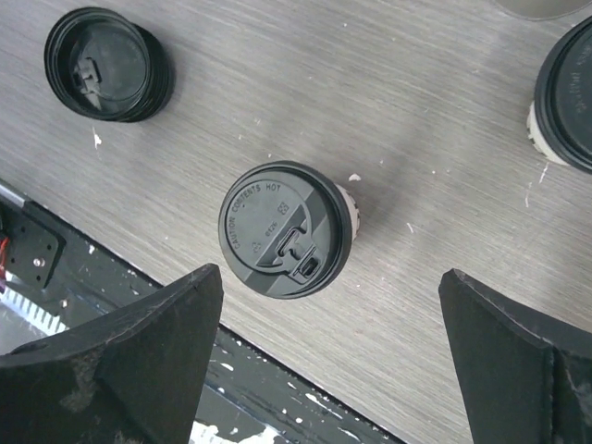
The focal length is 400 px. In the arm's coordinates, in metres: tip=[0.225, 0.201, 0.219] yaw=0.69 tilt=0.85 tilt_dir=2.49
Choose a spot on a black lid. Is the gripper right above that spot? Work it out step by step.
Black lid: pixel (284, 221)
Where the gripper would land: (394, 236)
Gap right in the image ≈ -0.054 m
Gap up in the image ≈ 0.016 m
Image right, in the arm's axes = (cos(yaw), sin(yaw)) = (cos(0.69), sin(0.69)) = (0.771, 0.637)
Image up, in the arm's axes = (-sin(yaw), cos(yaw)) = (-0.637, 0.771)
Move = gap right × image right + gap up × image up = -0.054 × (0.771, 0.637) + 0.016 × (-0.637, 0.771) = (-0.052, -0.022) m
Goal = tip + move = (0.225, 0.201) + (-0.052, -0.022) = (0.173, 0.179) m
Length of the move = √((-0.052)² + (-0.022)²) = 0.056 m
Lined up (within 0.02 m)? 0.056 ≥ 0.02, so no
